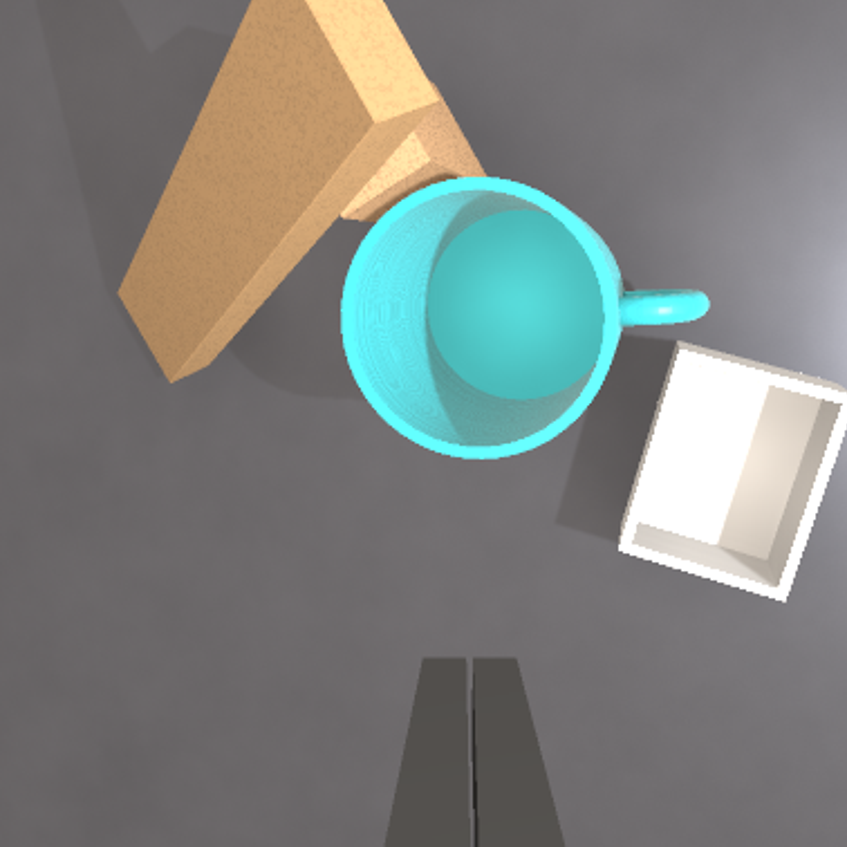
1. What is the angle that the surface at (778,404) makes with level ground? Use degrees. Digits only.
0
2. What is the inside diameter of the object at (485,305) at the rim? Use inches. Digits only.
3.3
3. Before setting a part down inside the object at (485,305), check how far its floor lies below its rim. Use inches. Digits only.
4.2
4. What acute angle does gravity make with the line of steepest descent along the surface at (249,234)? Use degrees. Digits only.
46
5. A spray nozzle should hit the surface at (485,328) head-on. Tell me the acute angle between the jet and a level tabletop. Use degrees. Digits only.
90
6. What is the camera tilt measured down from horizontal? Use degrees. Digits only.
73
